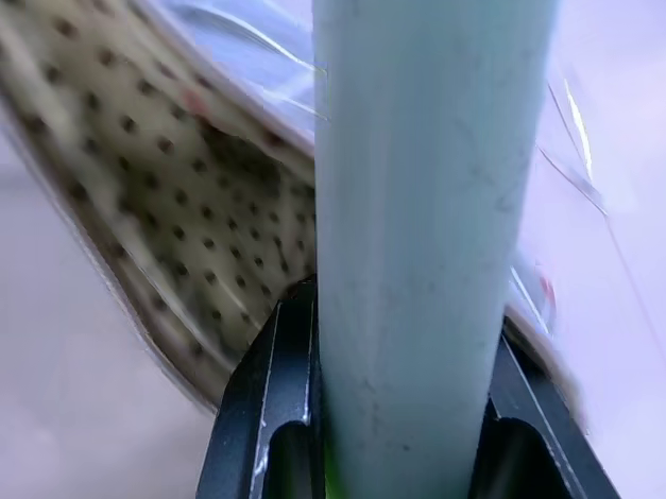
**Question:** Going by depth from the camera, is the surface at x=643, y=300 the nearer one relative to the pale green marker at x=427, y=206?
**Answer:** no

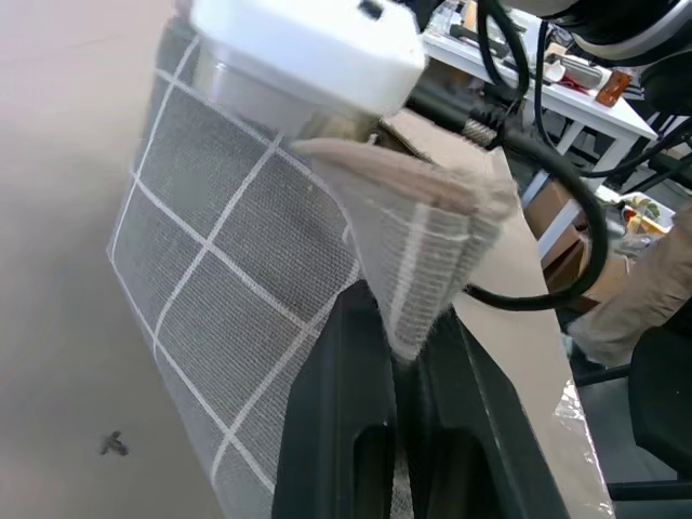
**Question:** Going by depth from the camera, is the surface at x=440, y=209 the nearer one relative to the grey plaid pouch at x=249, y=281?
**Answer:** yes

